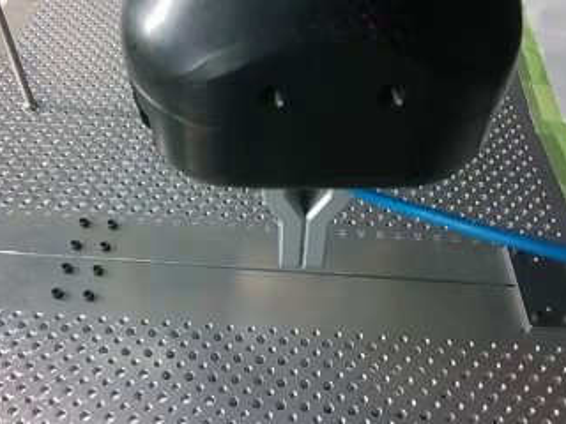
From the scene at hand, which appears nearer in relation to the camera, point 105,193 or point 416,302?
point 416,302

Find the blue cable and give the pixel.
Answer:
(485,235)

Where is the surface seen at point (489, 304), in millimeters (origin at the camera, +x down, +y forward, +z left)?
(90, 527, -199)

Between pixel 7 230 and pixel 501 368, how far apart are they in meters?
0.504

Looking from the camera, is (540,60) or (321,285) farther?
(540,60)

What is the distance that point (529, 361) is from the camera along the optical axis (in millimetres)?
489

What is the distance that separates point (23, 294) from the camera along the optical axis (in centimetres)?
50.7

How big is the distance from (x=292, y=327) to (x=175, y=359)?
4.33 inches

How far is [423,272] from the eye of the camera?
548 mm

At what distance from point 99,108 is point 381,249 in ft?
1.335

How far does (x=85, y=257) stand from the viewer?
0.540 m

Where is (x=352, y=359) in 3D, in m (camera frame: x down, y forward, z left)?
(0.132, 0.480, -0.062)

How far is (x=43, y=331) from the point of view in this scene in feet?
1.580

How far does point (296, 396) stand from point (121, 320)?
0.176 m

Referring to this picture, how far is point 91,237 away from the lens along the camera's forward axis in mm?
557

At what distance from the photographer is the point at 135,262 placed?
0.540 metres

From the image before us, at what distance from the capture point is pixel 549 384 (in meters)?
0.475

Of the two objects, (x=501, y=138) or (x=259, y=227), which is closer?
(x=259, y=227)
